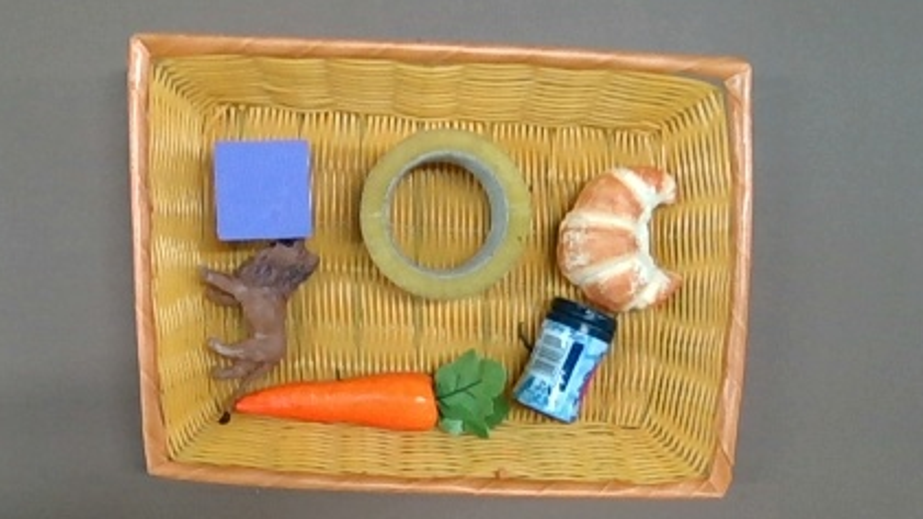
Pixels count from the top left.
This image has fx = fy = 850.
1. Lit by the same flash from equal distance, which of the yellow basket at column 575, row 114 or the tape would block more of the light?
the yellow basket
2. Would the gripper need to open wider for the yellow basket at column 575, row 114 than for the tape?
yes
